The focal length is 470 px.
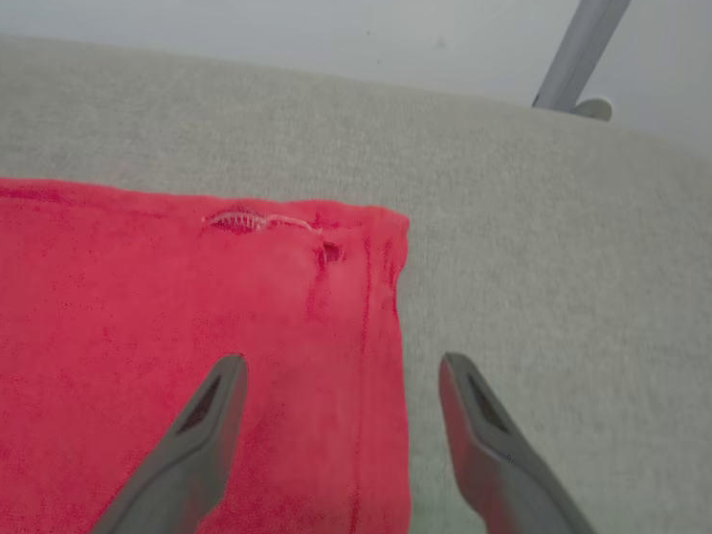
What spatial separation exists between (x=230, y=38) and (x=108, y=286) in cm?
35.2

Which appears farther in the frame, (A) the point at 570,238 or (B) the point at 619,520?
(A) the point at 570,238

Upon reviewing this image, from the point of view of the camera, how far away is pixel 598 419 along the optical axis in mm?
178

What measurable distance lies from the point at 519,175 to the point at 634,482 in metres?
0.153

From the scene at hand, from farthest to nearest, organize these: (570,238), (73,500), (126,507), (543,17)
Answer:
(543,17) → (570,238) → (73,500) → (126,507)

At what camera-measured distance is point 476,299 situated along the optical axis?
0.657 ft

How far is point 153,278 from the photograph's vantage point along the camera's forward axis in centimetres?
17.6

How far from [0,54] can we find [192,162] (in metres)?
0.150

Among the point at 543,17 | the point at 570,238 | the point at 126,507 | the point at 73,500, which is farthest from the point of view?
the point at 543,17

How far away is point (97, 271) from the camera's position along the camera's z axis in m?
0.174

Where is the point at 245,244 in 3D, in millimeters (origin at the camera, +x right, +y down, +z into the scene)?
(-45, -9, 193)

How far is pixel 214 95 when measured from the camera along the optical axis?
0.841 ft

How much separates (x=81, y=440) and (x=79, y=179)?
0.380 feet

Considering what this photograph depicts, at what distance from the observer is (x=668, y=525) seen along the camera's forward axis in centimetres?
16.0

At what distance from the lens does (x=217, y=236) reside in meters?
0.193

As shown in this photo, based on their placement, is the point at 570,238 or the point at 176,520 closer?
the point at 176,520

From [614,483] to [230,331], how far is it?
14.5 cm

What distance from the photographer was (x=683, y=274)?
0.237 metres

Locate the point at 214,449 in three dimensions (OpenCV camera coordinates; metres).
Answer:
(-0.025, 0.032, 0.081)

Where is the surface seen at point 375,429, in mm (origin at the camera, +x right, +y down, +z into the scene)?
(7, 55, 158)

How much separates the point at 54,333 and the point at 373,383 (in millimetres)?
113

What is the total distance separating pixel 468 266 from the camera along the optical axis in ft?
0.688
